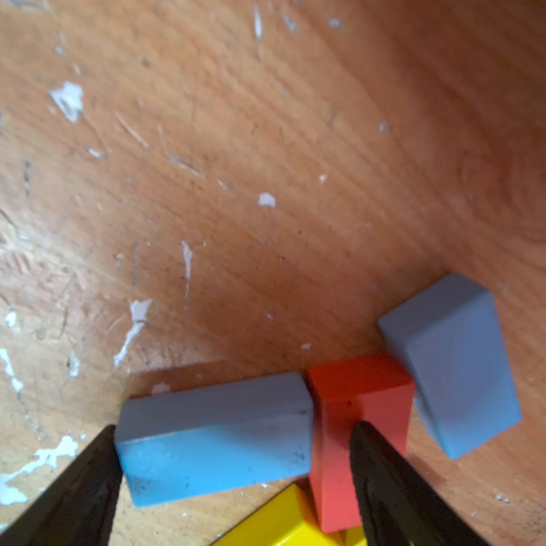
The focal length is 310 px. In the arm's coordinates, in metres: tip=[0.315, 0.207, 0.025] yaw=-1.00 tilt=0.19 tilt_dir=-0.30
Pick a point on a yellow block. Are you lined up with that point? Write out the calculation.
Yellow block: pixel (284, 520)
Going straight down, the gripper lands at: (240, 441)
Gap right in the picture ≈ 0.017 m
Gap up in the picture ≈ -0.043 m
Picture right, in the arm's axes = (cos(yaw), sin(yaw)) = (cos(-1.00), sin(-1.00)) = (0.540, -0.841)
Picture up, in the arm's axes = (-sin(yaw), cos(yaw)) = (0.841, 0.540)
Move = gap right × picture right + gap up × picture up = 0.017 × (0.540, -0.841) + (-0.043) × (0.841, 0.540) = (-0.027, -0.038) m
Target = tip + move = (0.315, 0.207) + (-0.027, -0.038) = (0.288, 0.169) m
Length of the move = √((-0.027)² + (-0.038)²) = 0.047 m
Lined up (within 0.02 m)? 0.047 ≥ 0.02, so no
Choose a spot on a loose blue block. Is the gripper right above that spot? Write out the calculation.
Loose blue block: pixel (212, 440)
Going straight down, the gripper lands at: (240, 441)
Gap right in the picture ≈ -0.009 m
Gap up in the picture ≈ 0.006 m
Picture right, in the arm's axes = (cos(yaw), sin(yaw)) = (cos(-1.00), sin(-1.00)) = (0.540, -0.841)
Picture up, in the arm's axes = (-sin(yaw), cos(yaw)) = (0.841, 0.540)
Move = gap right × picture right + gap up × picture up = -0.009 × (0.540, -0.841) + 0.006 × (0.841, 0.540) = (0.000, 0.011) m
Target = tip + move = (0.315, 0.207) + (0.000, 0.011) = (0.315, 0.218) m
Length of the move = √(0.000² + 0.011²) = 0.011 m
Lined up (within 0.02 m)? 0.011 < 0.02, so yes
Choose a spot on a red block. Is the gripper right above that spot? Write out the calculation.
Red block: pixel (358, 388)
Going straight down, the gripper lands at: (240, 441)
Gap right in the picture ≈ 0.036 m
Gap up in the picture ≈ 0.016 m
Picture right, in the arm's axes = (cos(yaw), sin(yaw)) = (cos(-1.00), sin(-1.00)) = (0.540, -0.841)
Picture up, in the arm's axes = (-sin(yaw), cos(yaw)) = (0.841, 0.540)
Move = gap right × picture right + gap up × picture up = 0.036 × (0.540, -0.841) + 0.016 × (0.841, 0.540) = (0.033, -0.022) m
Target = tip + move = (0.315, 0.207) + (0.033, -0.022) = (0.348, 0.185) m
Length of the move = √(0.033² + (-0.022)²) = 0.040 m
Lined up (within 0.02 m)? 0.040 ≥ 0.02, so no
